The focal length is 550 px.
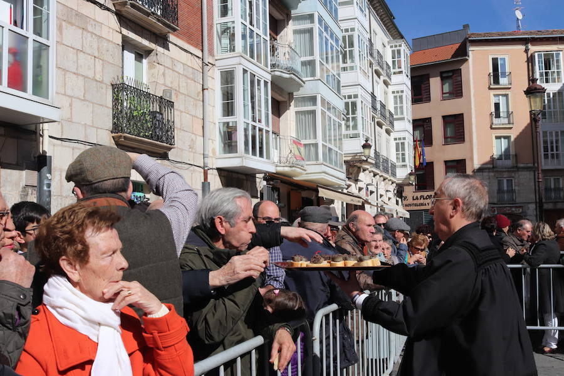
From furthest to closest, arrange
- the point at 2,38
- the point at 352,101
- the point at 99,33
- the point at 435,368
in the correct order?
the point at 352,101
the point at 99,33
the point at 2,38
the point at 435,368

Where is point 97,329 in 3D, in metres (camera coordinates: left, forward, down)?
(0.69, 2.06, 0.53)

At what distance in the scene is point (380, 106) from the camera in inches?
1352

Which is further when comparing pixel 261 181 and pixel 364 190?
pixel 364 190

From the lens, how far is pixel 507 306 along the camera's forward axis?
10.2ft

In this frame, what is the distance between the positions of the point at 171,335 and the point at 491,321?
1.82 m

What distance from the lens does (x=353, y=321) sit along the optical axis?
15.8 ft

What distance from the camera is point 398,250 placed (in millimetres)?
10094

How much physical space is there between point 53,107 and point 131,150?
2.83m

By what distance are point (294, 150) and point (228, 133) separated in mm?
4914

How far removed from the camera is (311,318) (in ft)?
14.1

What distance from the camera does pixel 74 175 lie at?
2.65 m

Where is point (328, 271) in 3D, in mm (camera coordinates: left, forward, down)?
(-317, 3764, 563)

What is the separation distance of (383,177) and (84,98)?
2704 cm

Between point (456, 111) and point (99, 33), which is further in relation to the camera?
point (456, 111)

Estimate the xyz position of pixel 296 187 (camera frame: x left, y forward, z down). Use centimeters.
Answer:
(-63, 2361, -1)

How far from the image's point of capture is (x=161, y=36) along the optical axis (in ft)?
48.2

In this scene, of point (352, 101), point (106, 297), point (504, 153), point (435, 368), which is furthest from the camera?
point (504, 153)

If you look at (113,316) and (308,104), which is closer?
(113,316)

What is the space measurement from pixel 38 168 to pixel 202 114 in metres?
6.59

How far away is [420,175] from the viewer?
46.9 metres

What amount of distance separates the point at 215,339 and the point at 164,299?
468 millimetres

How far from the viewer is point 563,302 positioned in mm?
8227
